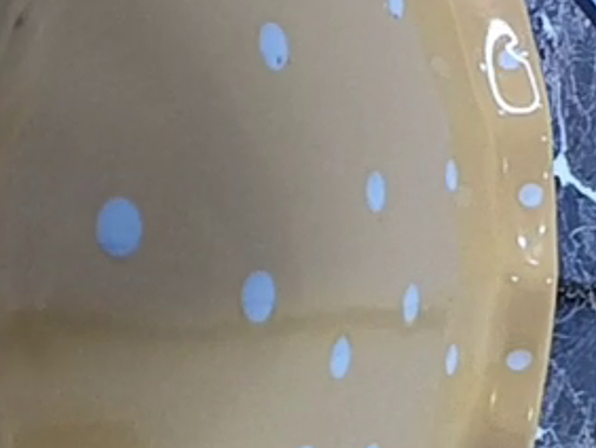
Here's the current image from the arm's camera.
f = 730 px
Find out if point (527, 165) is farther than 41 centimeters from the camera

no

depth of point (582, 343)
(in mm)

Close to 364 millimeters.

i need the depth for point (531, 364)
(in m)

0.208 meters.

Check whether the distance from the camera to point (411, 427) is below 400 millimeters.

yes

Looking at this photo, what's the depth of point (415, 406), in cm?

Depth: 17.5 centimeters.

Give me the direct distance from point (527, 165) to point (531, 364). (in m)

It comes to 0.059 meters.

